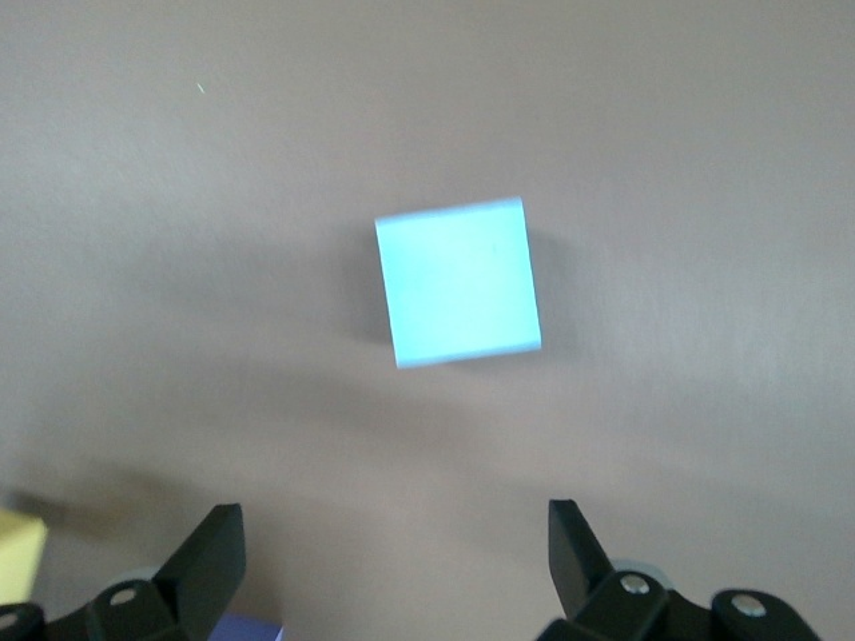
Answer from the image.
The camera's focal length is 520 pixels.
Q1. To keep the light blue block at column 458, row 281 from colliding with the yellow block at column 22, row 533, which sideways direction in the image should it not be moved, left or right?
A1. Left.

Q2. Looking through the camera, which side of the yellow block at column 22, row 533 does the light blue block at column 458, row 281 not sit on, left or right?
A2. Left.

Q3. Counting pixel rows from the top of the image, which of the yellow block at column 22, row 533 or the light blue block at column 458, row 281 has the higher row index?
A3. The yellow block.

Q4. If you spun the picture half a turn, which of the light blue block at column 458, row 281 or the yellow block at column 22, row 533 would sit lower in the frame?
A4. The light blue block.

